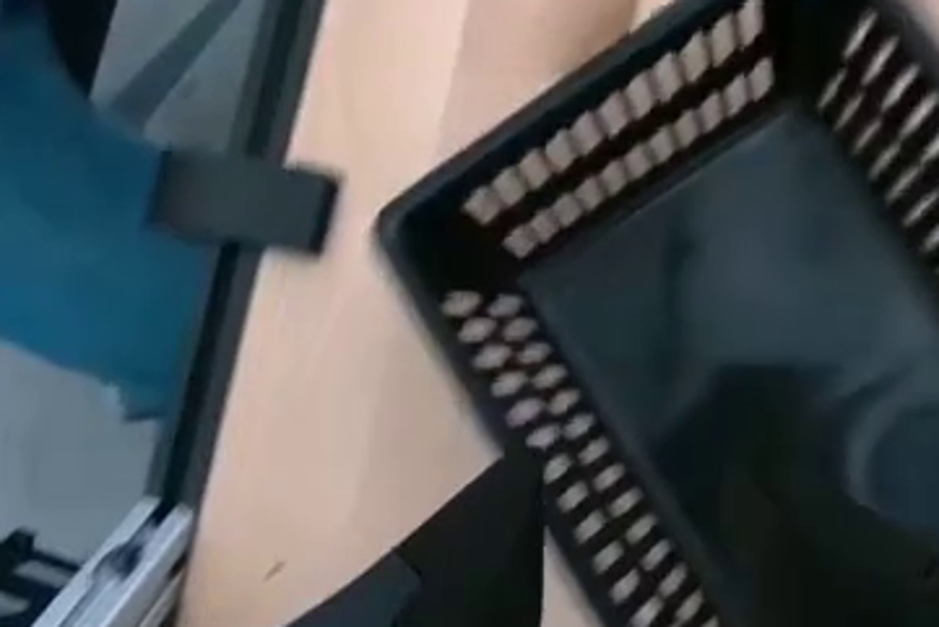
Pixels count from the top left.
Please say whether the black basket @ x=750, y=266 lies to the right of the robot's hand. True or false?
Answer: True
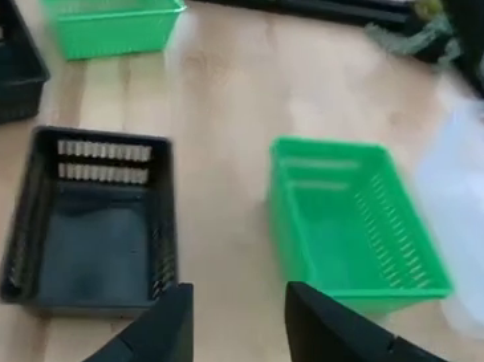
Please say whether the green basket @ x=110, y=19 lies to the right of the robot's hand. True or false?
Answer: False
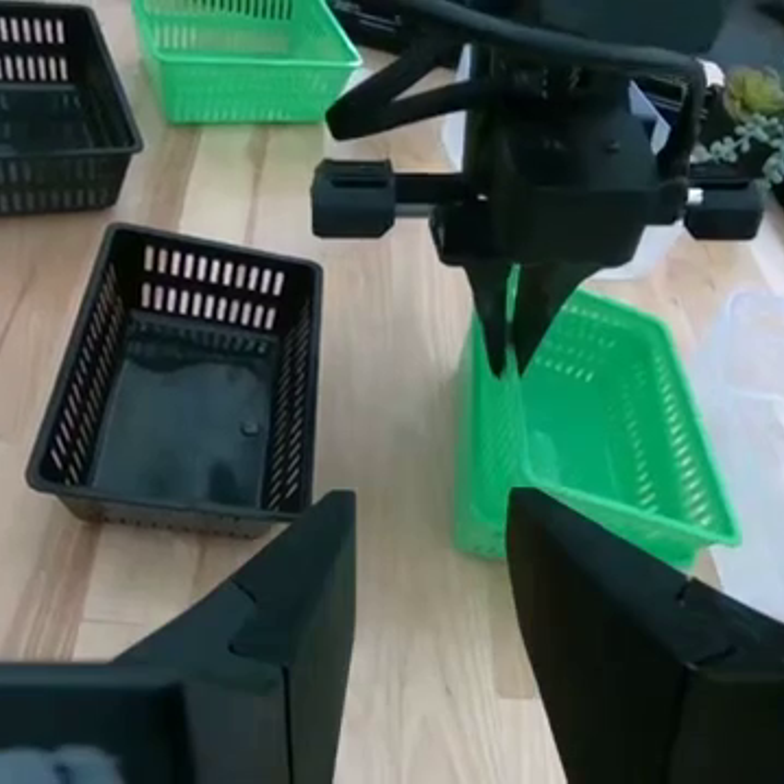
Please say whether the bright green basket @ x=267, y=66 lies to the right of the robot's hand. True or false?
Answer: False
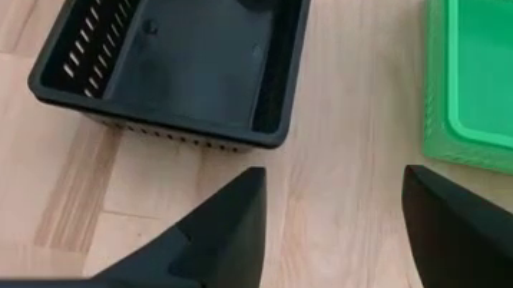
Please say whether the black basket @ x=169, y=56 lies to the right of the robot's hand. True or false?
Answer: False
